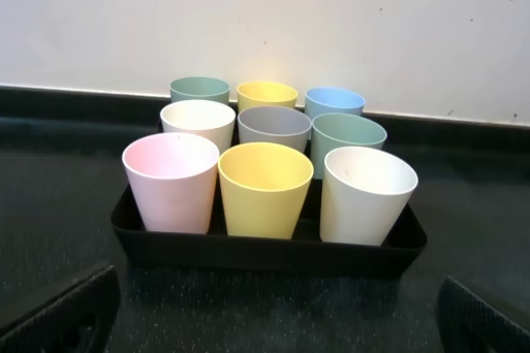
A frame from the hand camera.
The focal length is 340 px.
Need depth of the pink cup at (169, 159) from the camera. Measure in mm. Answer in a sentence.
Seen from the camera, the pink cup at (169, 159) lies at a depth of 303 millimetres.

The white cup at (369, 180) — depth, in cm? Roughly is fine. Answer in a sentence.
Measured from the camera, the white cup at (369, 180) is 31 centimetres away.

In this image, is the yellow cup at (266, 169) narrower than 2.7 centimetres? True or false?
False

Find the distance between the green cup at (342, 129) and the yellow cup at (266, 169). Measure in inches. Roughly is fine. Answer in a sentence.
Measured in 3D, the distance from the green cup at (342, 129) to the yellow cup at (266, 169) is 5 inches.

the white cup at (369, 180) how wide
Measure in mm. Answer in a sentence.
The true width of the white cup at (369, 180) is 66 millimetres.

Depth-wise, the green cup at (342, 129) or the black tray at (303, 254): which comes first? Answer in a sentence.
Measured from the camera, the closer of the green cup at (342, 129) and the black tray at (303, 254) is the black tray.

